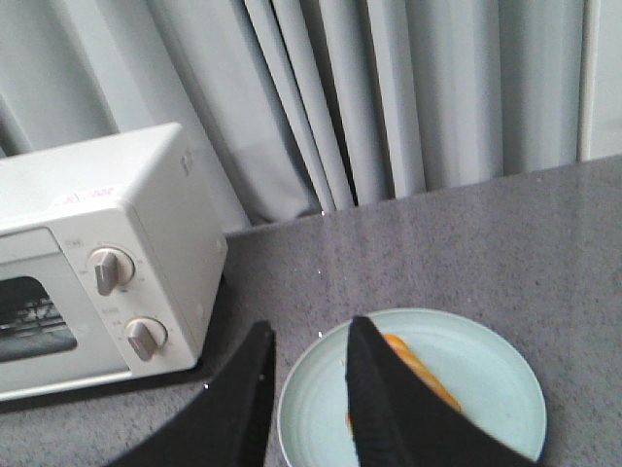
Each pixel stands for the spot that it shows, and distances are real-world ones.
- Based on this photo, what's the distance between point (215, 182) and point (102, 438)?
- 372 mm
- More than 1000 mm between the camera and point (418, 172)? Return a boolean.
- false
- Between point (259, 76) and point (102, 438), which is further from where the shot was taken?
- point (259, 76)
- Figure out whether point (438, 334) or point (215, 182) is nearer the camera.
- point (438, 334)
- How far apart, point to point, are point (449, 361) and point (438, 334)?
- 28 mm
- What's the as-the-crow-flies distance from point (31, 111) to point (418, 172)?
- 546 mm
